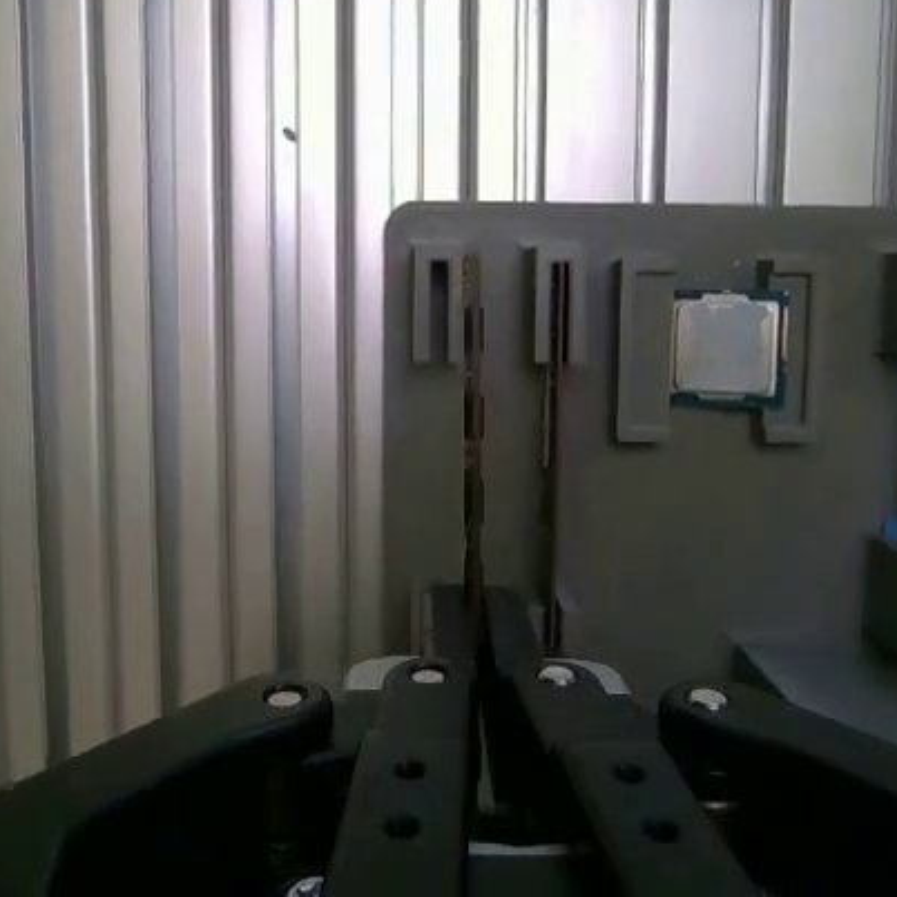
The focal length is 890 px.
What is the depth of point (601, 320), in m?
0.275
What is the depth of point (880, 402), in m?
0.279
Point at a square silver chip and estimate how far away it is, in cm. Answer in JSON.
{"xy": [726, 333], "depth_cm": 27.0}
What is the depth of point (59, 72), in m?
0.278
